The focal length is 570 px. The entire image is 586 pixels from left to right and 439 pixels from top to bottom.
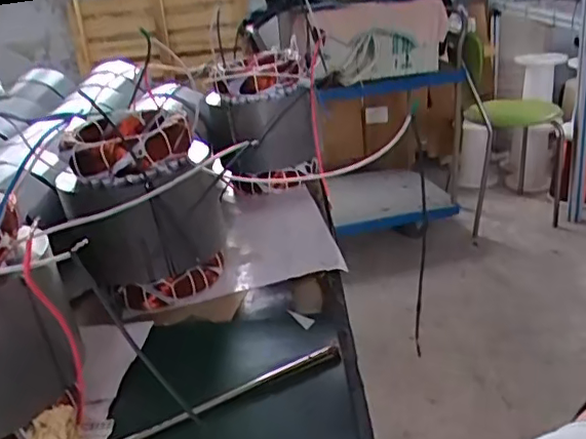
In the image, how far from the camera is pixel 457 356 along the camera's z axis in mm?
1666

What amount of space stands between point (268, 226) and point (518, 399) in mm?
1110

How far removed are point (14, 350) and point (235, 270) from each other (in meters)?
0.294

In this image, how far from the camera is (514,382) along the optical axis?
5.183 feet

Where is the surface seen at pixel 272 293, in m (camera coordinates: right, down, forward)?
(-0.021, 0.077, 0.595)

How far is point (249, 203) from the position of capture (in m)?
0.845

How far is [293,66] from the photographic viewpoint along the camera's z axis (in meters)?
0.792

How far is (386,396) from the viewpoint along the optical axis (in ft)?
5.023

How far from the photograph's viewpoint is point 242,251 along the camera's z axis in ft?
2.277

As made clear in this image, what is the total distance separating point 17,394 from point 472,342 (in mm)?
1518

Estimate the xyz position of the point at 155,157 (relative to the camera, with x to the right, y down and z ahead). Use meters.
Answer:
(-0.134, -0.061, 0.560)

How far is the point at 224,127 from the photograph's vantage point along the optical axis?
83.7cm

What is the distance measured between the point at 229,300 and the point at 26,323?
0.756 ft

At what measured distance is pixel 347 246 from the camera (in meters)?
2.121

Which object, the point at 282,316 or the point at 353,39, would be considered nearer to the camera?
the point at 282,316

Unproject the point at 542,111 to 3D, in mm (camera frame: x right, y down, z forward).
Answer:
(1045, -454, 2410)

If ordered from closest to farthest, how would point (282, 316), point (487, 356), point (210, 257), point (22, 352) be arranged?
point (22, 352) → point (282, 316) → point (210, 257) → point (487, 356)

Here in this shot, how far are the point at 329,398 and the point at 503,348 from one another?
1377 mm

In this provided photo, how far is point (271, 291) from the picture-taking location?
1.967ft

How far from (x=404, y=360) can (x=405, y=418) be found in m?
0.184

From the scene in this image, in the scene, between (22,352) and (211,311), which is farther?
(211,311)

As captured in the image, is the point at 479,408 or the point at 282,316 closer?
the point at 282,316

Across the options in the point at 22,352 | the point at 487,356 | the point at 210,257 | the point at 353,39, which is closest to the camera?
the point at 22,352
